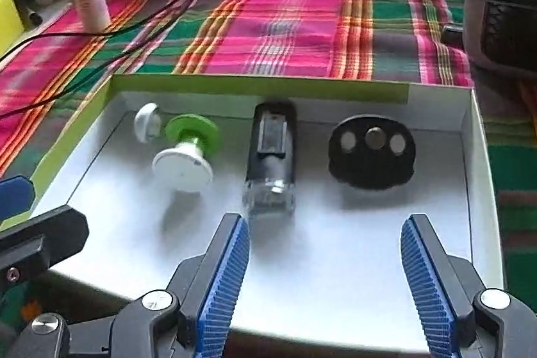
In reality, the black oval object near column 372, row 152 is 0.05 m wide.
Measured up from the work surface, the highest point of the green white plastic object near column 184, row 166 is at 0.03 m.
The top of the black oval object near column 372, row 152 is 0.03 m above the work surface.
